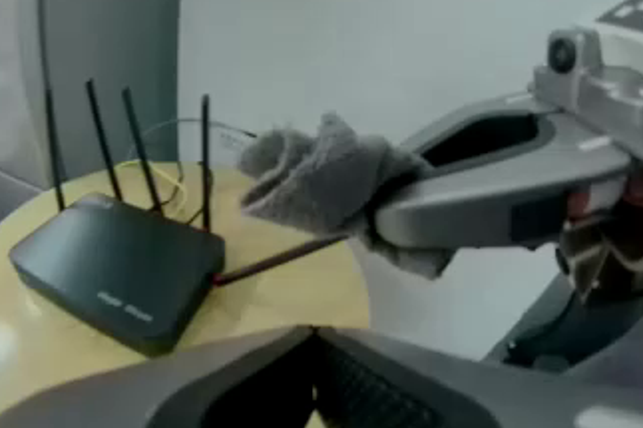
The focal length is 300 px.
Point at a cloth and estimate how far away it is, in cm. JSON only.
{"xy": [315, 184], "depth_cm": 10.4}
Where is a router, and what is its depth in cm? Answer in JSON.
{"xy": [134, 273], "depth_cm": 31.7}
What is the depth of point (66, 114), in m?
0.502
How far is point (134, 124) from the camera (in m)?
0.372
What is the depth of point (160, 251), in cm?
35.7
